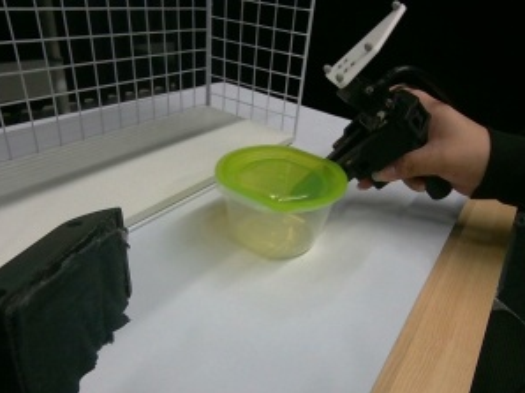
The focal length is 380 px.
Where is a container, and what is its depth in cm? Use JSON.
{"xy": [282, 185], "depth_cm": 35.8}
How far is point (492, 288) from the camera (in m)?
0.348
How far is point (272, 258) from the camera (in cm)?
31.4
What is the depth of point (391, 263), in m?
0.328
